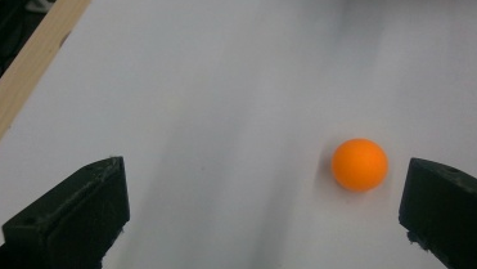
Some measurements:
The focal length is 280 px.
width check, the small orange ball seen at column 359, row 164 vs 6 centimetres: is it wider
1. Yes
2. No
2
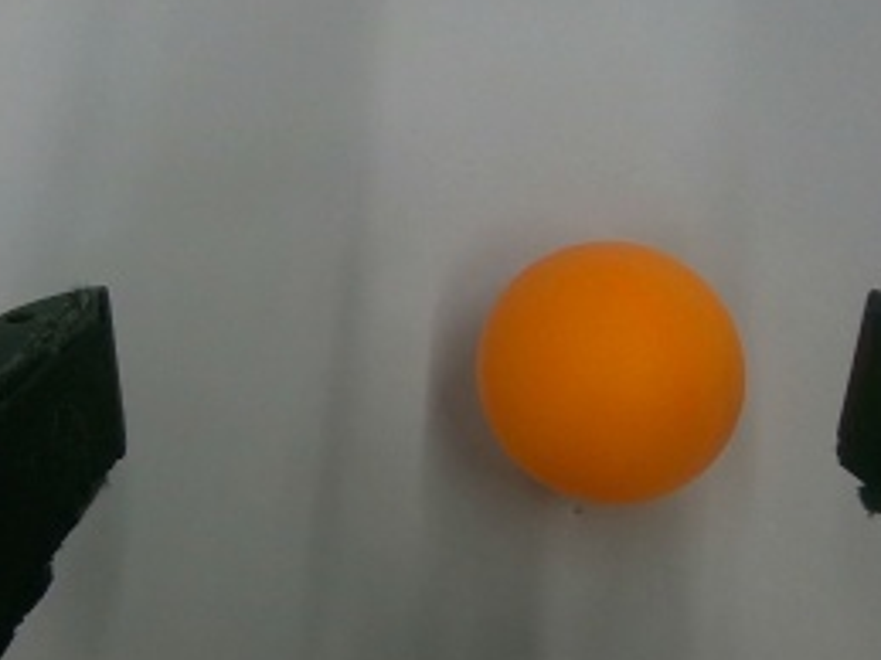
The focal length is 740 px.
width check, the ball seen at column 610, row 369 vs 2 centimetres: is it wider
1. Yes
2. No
1
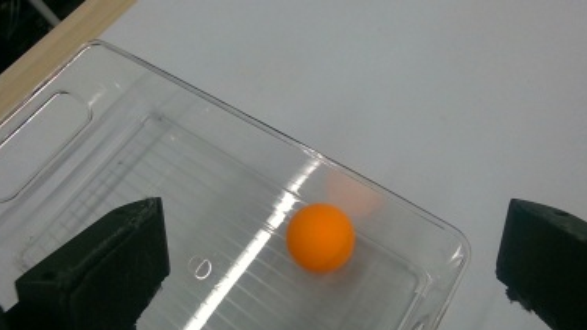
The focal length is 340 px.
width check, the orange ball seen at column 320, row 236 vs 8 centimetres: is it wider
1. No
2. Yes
1
